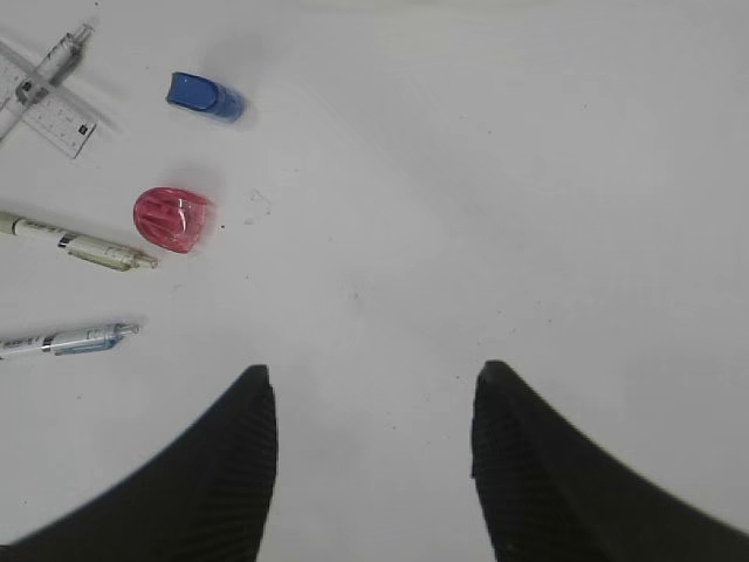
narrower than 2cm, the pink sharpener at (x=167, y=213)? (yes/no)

no

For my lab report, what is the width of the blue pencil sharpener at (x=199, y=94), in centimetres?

roughly 1.8cm

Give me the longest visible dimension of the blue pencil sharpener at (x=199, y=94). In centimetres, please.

roughly 4.2cm

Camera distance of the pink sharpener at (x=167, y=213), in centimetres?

roughly 35.3cm

